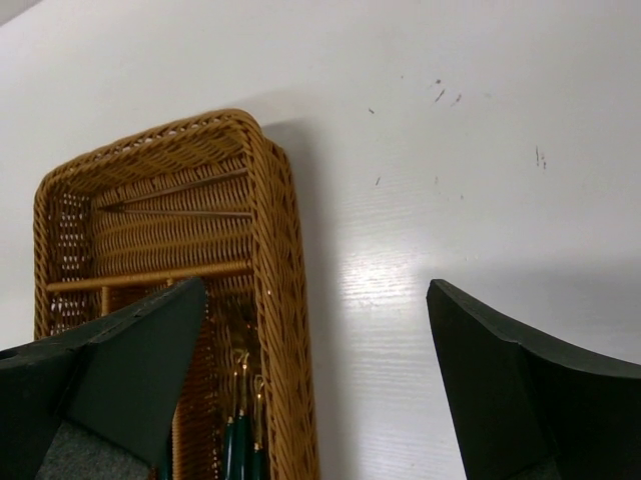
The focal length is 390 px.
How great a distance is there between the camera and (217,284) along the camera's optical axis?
37.3 cm

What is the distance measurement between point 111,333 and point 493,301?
0.822ft

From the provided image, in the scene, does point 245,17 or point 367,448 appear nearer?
point 367,448

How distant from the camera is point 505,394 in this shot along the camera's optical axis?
0.084 meters

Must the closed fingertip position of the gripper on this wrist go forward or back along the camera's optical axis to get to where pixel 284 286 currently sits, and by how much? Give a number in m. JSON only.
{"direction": "forward", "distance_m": 0.160}

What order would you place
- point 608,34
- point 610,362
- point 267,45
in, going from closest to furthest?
point 610,362 < point 608,34 < point 267,45

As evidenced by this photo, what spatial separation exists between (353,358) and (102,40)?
1.593ft

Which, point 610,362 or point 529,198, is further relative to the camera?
point 529,198

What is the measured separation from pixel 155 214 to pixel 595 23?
16.00 inches

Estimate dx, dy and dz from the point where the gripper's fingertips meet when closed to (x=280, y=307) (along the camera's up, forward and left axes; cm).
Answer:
(-3.4, 14.6, 3.0)

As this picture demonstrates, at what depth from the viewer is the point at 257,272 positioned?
289 millimetres

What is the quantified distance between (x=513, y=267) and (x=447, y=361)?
0.174 meters

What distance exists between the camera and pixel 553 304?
26.1cm

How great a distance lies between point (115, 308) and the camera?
0.368 metres

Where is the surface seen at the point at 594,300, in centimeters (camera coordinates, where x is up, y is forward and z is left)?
(-4.1, 25.1, -17.1)

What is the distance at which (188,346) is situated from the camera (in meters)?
0.135

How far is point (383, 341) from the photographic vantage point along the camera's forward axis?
1.009 feet

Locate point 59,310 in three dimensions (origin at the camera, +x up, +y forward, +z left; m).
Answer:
(-0.077, 0.410, 0.284)

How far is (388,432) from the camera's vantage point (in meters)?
0.301

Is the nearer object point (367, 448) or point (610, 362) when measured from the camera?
point (610, 362)

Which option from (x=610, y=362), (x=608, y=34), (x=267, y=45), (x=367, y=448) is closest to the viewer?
(x=610, y=362)

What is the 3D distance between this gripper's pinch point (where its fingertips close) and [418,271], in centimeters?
16.8

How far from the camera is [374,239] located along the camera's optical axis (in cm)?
31.7

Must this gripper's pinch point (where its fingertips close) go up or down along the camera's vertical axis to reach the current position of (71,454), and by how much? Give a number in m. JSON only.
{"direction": "down", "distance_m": 0.023}

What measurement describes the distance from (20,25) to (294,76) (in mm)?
490

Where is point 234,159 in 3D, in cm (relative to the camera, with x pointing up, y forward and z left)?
(7.2, 36.6, 8.8)

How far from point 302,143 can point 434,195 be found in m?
0.127
